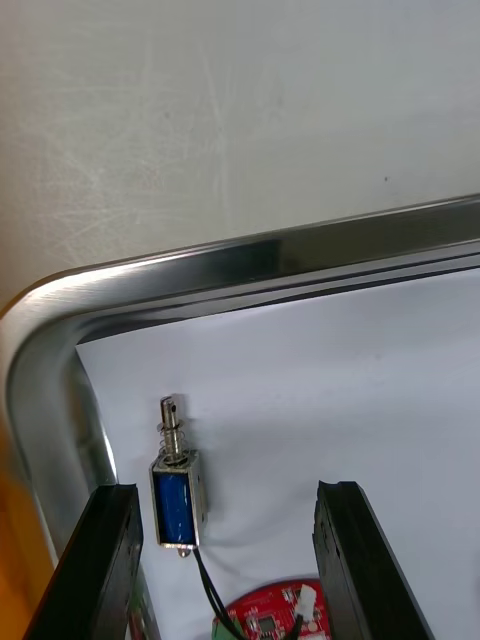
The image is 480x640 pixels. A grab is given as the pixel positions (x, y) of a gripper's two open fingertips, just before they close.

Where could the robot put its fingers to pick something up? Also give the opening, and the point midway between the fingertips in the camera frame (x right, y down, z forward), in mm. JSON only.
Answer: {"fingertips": [[122, 467], [231, 463]], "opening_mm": 39, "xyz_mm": [-19, 56, 140]}

